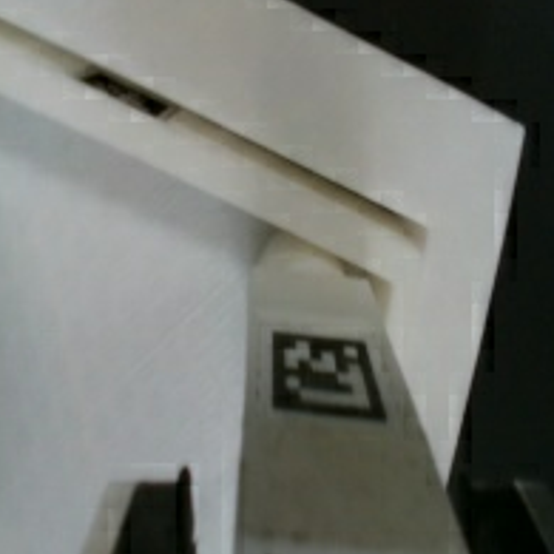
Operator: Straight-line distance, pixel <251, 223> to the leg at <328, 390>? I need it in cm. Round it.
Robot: 7 cm
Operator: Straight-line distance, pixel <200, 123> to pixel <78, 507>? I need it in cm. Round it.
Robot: 9 cm
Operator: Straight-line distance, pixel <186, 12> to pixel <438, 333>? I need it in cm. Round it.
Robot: 8 cm
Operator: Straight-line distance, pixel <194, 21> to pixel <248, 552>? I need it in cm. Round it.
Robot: 8 cm
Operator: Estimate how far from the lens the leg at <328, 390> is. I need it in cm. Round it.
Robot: 8 cm
